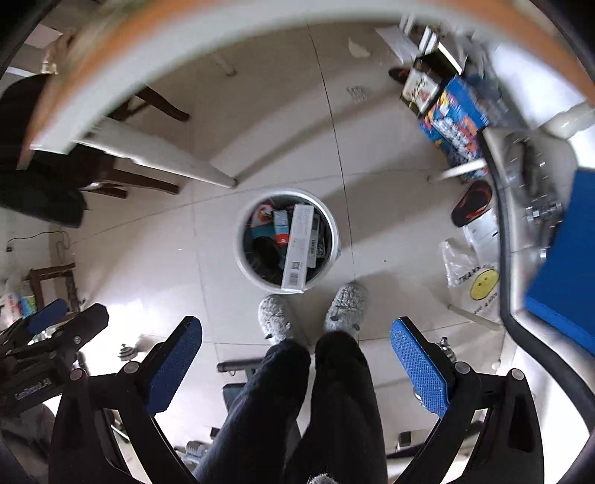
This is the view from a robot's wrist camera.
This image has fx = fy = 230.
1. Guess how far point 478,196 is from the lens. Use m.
0.633 m
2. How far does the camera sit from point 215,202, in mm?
832 mm
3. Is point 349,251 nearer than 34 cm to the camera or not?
nope
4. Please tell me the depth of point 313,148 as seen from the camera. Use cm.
75.3 cm
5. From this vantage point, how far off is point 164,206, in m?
0.878 m
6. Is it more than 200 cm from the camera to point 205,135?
nope
